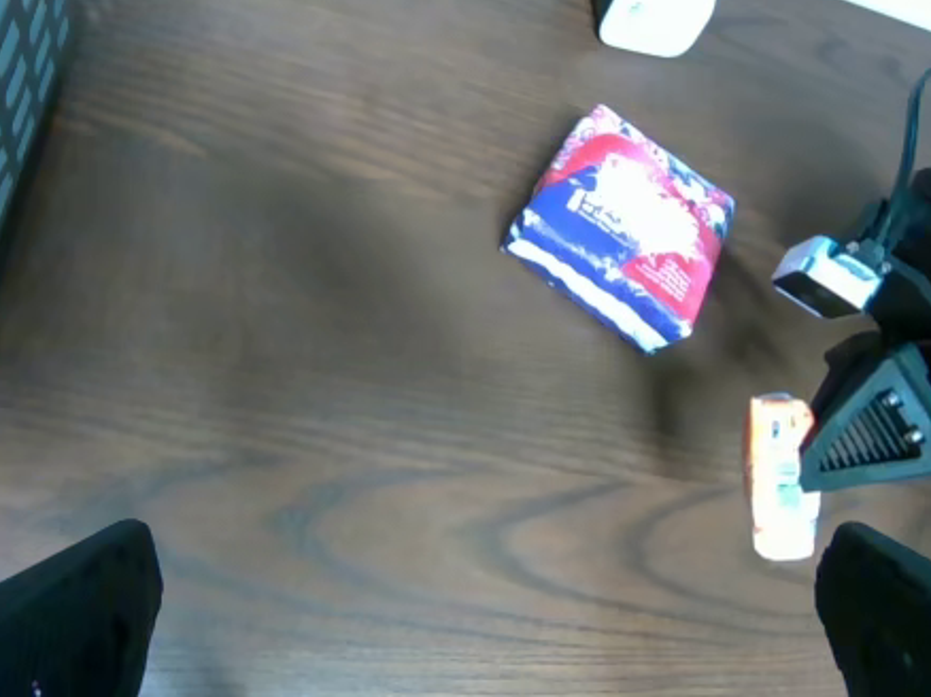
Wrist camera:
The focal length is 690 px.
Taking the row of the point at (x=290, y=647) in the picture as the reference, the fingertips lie above it.
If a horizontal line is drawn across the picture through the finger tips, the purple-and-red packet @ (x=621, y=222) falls above it.
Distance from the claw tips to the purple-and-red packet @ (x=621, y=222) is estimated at 15 inches.
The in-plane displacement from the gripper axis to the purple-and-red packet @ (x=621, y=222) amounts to 4 inches right and 3 inches down.
